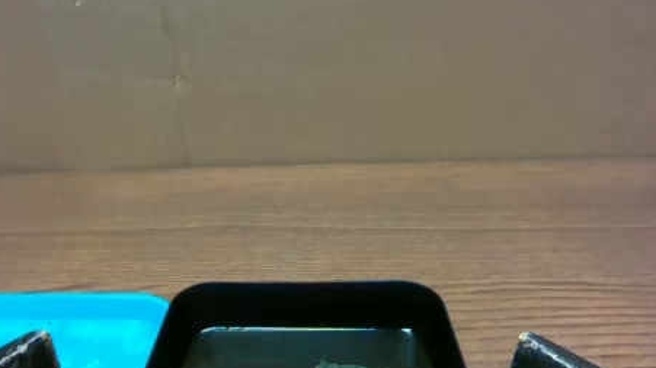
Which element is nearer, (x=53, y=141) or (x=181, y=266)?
(x=181, y=266)

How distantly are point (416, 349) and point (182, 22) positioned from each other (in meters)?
0.444

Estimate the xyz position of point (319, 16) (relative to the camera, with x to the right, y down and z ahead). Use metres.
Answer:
(-0.011, -0.197, 0.556)

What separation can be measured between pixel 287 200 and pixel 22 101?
0.381 metres

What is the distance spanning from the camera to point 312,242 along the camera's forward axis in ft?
1.532

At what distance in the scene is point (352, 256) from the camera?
1.463 feet

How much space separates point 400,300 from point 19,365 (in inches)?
11.41

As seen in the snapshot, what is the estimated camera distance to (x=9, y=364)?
0.074 meters

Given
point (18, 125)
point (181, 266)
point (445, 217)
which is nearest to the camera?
point (181, 266)

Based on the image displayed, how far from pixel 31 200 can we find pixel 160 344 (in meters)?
0.385

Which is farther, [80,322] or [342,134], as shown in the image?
[342,134]

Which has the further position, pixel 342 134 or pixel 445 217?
pixel 342 134

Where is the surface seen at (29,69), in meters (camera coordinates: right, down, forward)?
(-0.382, -0.148, 0.567)

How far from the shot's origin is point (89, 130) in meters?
0.609

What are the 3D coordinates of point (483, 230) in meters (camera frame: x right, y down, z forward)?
(0.153, 0.046, 0.486)

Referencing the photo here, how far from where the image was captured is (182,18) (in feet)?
1.799

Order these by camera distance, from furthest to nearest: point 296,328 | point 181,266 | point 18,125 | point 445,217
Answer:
point 18,125 > point 445,217 > point 181,266 > point 296,328

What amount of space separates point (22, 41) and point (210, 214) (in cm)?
32.7

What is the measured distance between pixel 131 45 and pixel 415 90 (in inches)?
14.03

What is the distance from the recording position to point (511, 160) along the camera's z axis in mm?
648

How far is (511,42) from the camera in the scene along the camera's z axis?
58.0 centimetres

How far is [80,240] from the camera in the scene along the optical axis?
470 mm

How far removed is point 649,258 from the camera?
17.39 inches
